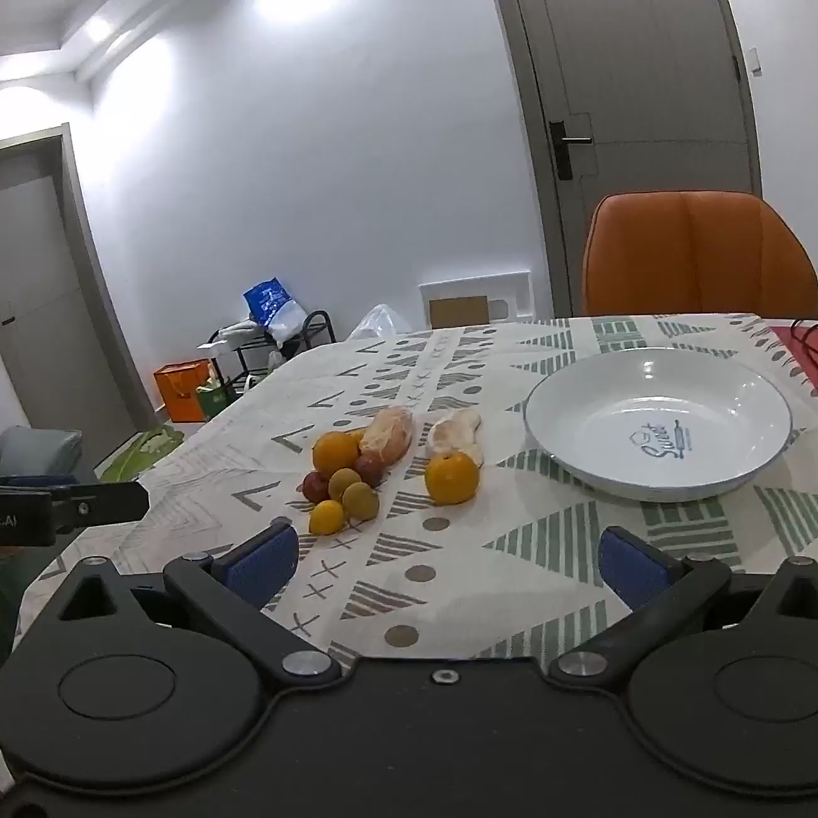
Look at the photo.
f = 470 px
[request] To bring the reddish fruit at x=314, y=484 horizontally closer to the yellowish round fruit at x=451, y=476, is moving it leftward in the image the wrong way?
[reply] yes
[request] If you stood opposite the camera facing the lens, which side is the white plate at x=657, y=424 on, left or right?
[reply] left
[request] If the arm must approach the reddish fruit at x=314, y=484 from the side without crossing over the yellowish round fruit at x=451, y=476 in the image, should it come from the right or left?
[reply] left
